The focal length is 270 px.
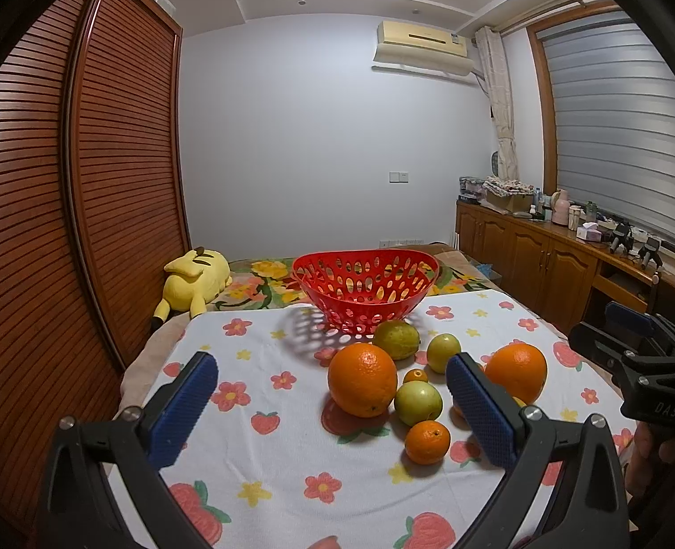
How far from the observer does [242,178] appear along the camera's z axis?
2.066 m

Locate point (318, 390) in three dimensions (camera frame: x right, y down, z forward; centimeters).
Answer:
(-2.4, 15.0, 33.1)

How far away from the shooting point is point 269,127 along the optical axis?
76.29 inches

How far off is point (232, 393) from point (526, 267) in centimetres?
185.1

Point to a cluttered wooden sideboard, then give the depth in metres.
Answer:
(557,255), 1.204 metres

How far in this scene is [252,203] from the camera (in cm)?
216.0

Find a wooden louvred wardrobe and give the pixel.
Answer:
(69,202)

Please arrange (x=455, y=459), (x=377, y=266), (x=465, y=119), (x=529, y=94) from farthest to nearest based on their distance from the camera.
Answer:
(x=465, y=119), (x=529, y=94), (x=377, y=266), (x=455, y=459)

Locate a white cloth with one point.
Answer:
(263, 459)

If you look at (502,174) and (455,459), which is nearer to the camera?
(455,459)

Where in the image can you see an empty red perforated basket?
[364,287]

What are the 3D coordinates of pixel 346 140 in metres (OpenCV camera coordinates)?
(0.080, -1.095, 2.055)

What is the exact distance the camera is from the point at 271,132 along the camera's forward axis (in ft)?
6.416

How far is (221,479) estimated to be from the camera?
0.197 m

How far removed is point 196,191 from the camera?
2.043m

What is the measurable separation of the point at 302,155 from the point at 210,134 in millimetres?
815

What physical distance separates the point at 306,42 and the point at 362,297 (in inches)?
90.53

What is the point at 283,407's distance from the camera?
0.989ft

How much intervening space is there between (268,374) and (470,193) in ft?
7.732

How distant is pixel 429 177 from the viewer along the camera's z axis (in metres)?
2.246

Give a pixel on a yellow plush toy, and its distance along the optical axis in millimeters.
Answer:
(193, 280), 962 millimeters

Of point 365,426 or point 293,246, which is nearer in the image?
point 365,426
